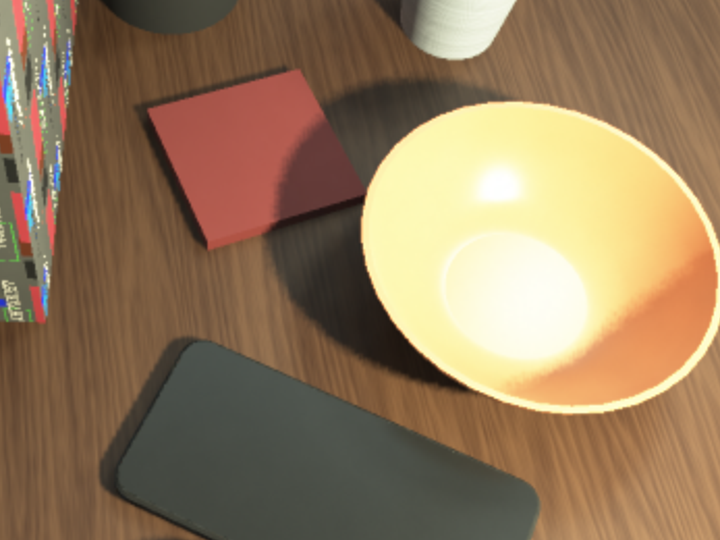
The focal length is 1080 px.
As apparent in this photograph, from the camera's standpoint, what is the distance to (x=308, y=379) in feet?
1.515

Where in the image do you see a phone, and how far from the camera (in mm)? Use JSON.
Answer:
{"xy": [333, 497], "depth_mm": 427}

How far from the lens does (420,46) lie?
571 millimetres

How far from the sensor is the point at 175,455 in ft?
1.393

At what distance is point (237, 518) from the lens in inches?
16.36

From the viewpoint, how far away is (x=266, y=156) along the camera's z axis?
51.1cm
